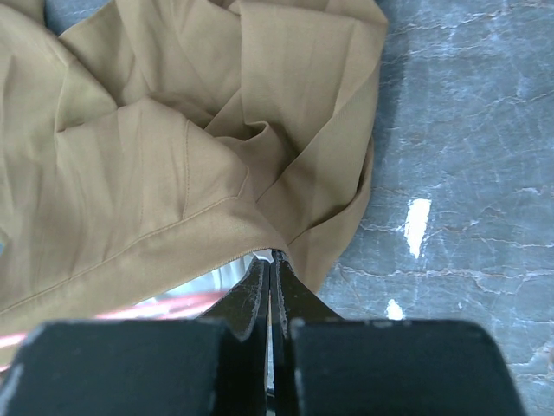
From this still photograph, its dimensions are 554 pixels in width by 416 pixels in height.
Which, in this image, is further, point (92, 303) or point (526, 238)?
point (526, 238)

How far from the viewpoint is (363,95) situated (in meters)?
0.237

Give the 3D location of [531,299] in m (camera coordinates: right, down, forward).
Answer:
(0.194, 0.068, 0.253)

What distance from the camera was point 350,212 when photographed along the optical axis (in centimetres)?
25.9

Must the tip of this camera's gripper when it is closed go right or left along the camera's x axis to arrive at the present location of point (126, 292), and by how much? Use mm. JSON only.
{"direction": "left", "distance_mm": 90}

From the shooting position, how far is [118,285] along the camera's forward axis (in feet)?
0.700

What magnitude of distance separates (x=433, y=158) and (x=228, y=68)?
0.182 meters

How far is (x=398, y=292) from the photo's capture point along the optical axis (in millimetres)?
282

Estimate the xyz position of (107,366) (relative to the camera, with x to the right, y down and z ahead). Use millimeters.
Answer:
(-16, 15, 32)

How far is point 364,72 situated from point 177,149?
0.450 feet

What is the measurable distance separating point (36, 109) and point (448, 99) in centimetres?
36.7

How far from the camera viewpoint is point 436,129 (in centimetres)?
25.8

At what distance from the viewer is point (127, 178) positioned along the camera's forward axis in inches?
10.02

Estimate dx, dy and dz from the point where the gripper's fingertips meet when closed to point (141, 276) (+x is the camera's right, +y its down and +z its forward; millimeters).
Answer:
(-78, 20, 51)

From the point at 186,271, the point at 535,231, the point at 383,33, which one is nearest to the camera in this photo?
the point at 186,271

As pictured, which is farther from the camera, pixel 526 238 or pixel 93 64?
pixel 93 64

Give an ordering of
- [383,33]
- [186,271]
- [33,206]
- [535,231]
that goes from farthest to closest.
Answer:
[33,206] → [535,231] → [383,33] → [186,271]

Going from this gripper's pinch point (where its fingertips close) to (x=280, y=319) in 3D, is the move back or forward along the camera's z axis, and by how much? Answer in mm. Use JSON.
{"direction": "back", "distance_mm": 71}

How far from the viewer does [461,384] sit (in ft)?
0.100

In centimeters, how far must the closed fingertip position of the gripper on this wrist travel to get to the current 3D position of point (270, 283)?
4.4

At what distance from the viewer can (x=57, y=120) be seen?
31.4 centimetres

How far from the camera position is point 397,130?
0.875 feet

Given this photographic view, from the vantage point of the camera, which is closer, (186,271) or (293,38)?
(186,271)

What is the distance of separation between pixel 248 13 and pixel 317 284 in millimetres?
202

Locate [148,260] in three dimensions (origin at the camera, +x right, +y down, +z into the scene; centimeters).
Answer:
(-7.5, 3.1, 20.0)

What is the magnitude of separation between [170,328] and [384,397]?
0.021 m

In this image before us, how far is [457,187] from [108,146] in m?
0.278
